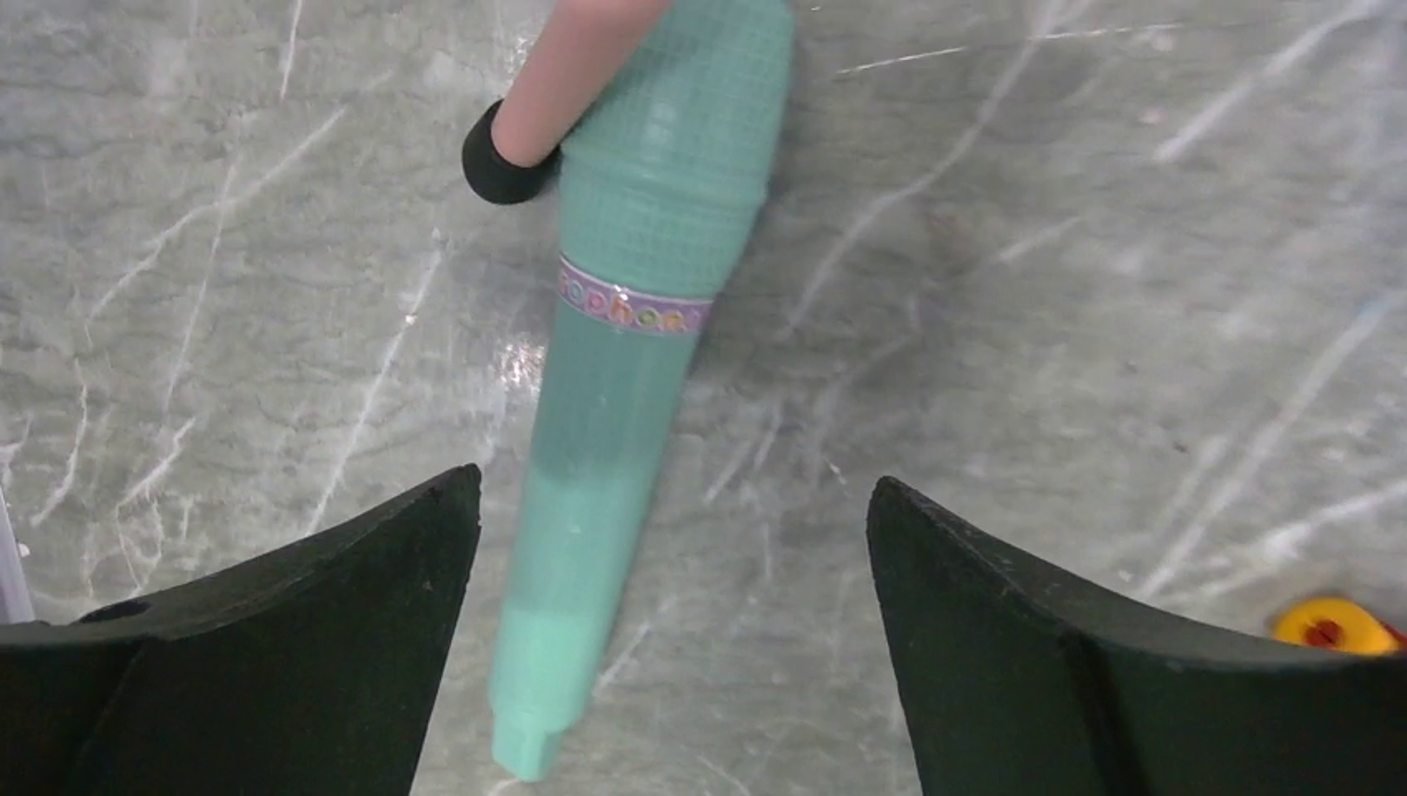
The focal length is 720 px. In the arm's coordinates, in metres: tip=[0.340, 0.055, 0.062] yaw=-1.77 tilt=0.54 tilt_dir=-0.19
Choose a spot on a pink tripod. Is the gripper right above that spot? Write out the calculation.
Pink tripod: at (506, 153)
Spot straight below the gripper: (678, 427)
Error right in the image ~ -0.035 m
Error up in the image ~ 0.064 m
Image right, in the arm's axes = (cos(yaw), sin(yaw)) = (cos(-1.77), sin(-1.77)) = (-0.198, -0.980)
Image up, in the arm's axes = (-sin(yaw), cos(yaw)) = (0.980, -0.198)
Move = error right * image right + error up * image up = -0.035 * (-0.198, -0.980) + 0.064 * (0.980, -0.198) = (0.070, 0.022) m
Target = tip + move = (0.340, 0.055) + (0.070, 0.022) = (0.410, 0.077) m
Length of the move = sqrt(0.070**2 + 0.022**2) = 0.073 m
Lined up (within 0.02 m)? 0.073 >= 0.02, so no
